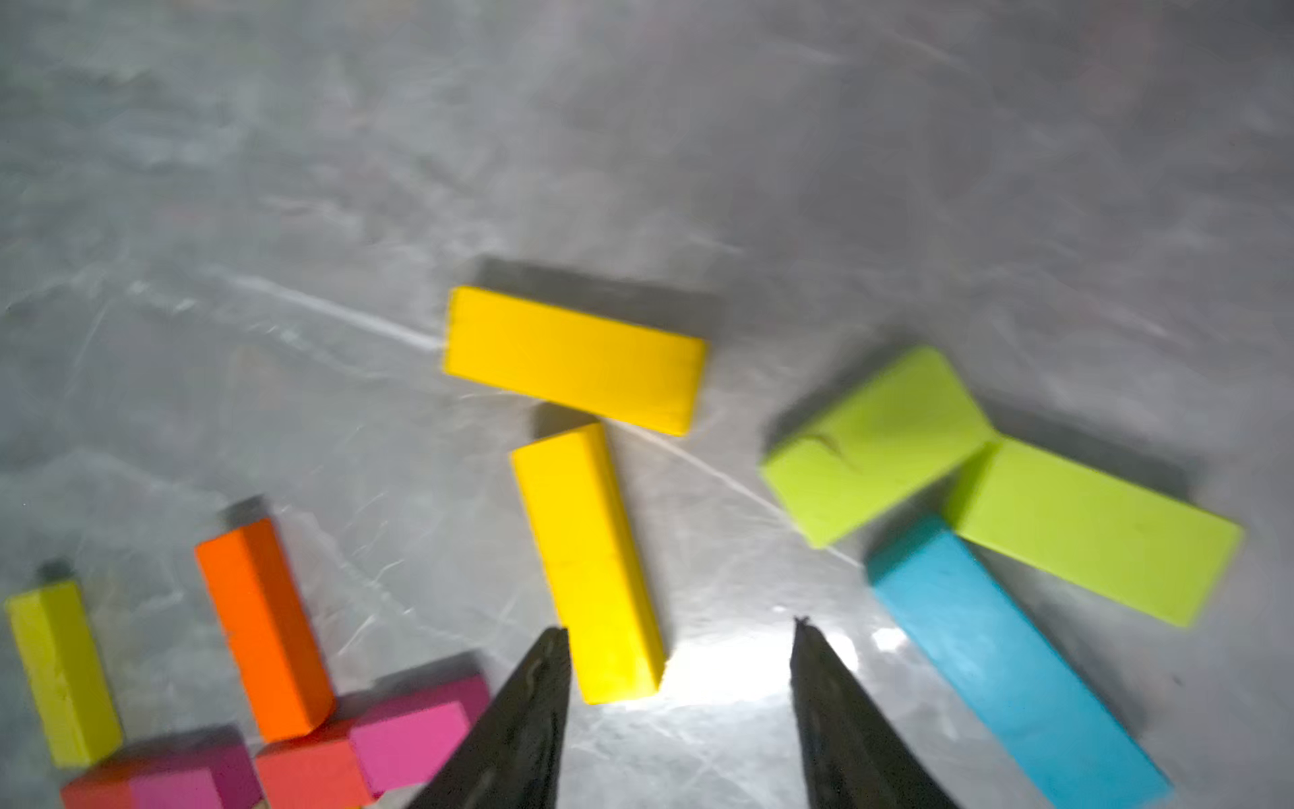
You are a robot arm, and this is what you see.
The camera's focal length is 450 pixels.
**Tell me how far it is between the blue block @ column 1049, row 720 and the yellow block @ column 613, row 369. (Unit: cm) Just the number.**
16.2

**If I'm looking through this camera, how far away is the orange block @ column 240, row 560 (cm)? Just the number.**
19.8

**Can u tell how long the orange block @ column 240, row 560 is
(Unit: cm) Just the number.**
8.9

